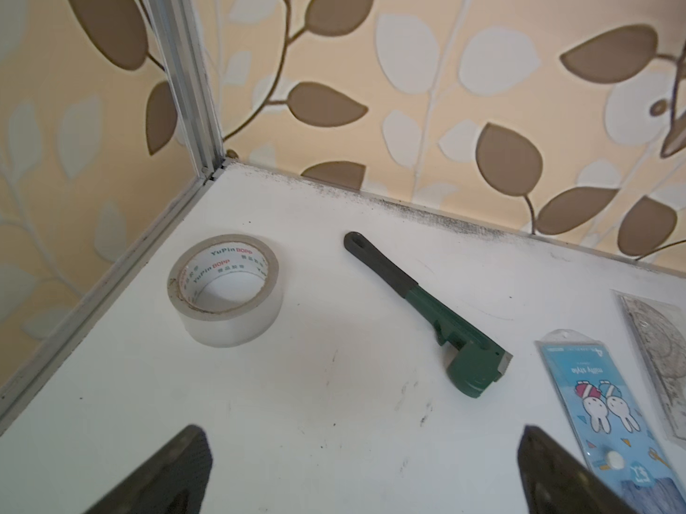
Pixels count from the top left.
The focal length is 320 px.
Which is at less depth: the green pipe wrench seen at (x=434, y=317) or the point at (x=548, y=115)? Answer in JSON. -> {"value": "green pipe wrench seen at (x=434, y=317)"}
